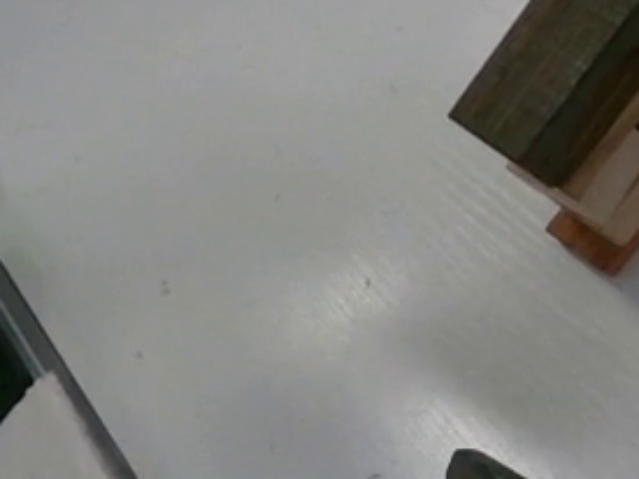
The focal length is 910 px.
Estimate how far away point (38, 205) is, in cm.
58.3
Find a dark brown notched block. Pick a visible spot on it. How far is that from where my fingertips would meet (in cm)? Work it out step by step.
Where the fingertips would meet: pixel (181, 464), depth: about 14.9 cm
Dark brown notched block: pixel (600, 24), depth: about 24.7 cm
Forward = object depth - fingertip depth = 24.7 - 14.9 = 9.8 cm
Right of the fingertips: about 11.1 cm
Down from the fingertips: about -10.8 cm
Straight-line distance = sqrt(forward^2 + right^2 + down^2) = sqrt(9.8^2 + 11.1^2 + (-10.8)^2) = 18.3 cm
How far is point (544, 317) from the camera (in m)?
0.368
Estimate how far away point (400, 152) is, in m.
0.418
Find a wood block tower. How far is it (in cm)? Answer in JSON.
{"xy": [609, 98], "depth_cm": 26.6}
